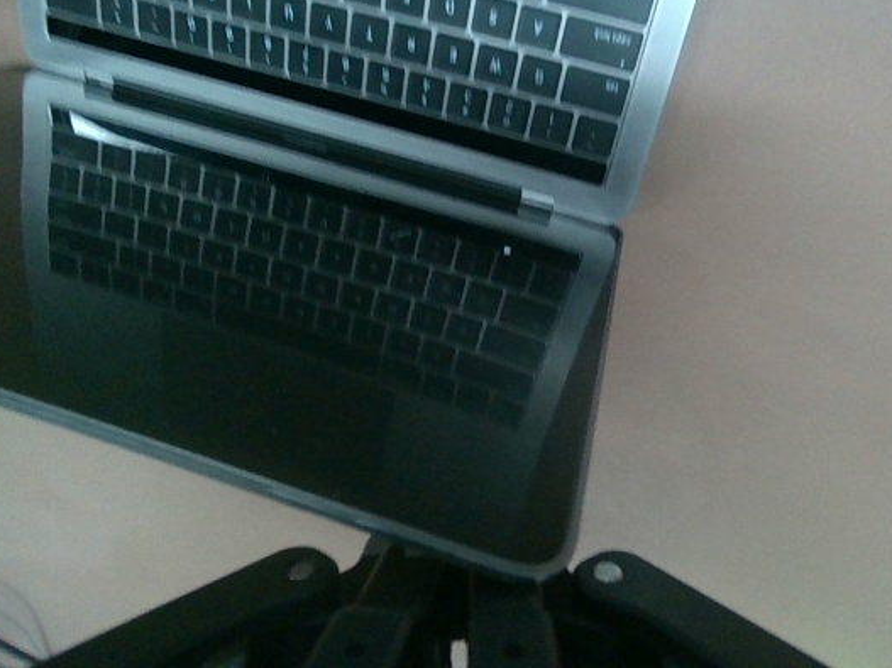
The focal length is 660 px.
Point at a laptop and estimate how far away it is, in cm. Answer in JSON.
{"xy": [346, 93], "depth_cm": 29.0}
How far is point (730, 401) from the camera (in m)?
0.32
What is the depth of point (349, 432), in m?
0.14
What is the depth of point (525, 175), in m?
0.29
